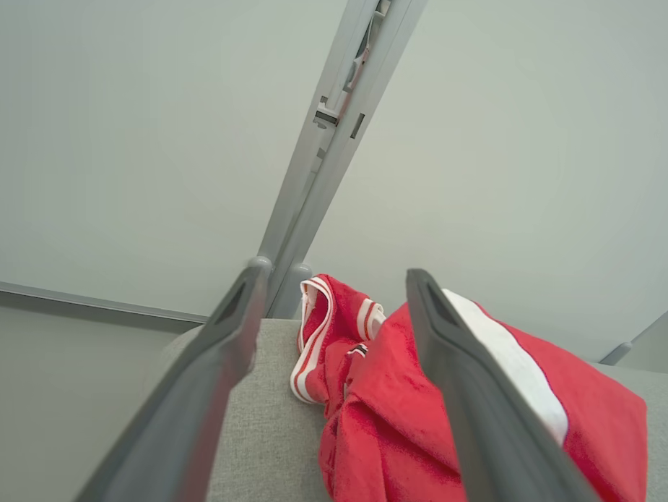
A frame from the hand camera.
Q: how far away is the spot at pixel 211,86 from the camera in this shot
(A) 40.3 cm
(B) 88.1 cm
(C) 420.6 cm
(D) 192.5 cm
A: A
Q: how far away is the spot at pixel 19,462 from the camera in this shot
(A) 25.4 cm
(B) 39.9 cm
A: B
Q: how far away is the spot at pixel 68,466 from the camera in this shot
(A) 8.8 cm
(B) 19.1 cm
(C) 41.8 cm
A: C
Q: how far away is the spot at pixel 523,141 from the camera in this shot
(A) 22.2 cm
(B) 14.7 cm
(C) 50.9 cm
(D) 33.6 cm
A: C
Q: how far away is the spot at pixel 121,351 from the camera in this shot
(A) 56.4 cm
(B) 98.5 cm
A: A
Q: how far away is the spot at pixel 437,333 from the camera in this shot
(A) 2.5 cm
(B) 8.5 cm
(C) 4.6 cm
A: B
